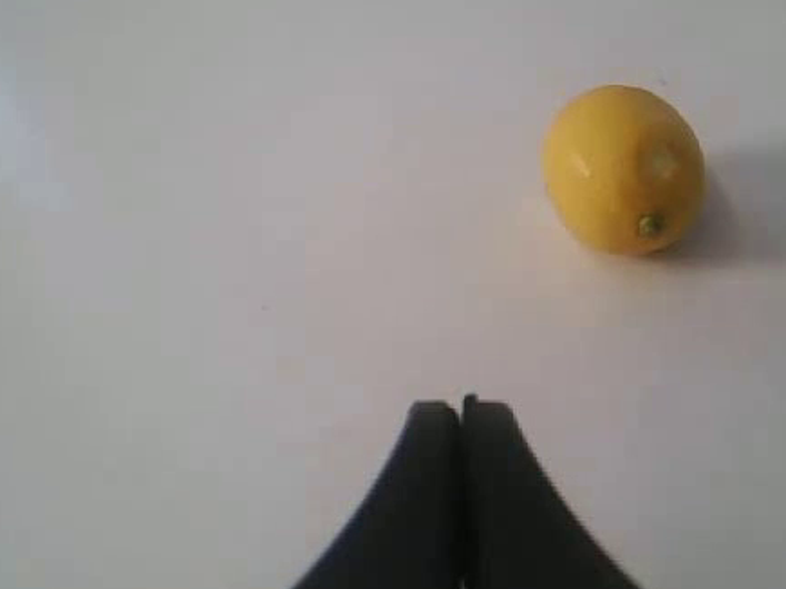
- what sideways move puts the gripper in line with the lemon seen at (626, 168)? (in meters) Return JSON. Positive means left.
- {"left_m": -0.055}
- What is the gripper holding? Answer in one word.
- Nothing
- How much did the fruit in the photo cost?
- The photo doesn't show what it cost, so I can't tell.
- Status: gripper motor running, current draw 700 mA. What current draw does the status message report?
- 700 mA
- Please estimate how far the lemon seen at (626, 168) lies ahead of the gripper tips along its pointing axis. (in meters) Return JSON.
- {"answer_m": 0.170}
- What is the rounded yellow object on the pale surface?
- A lemon
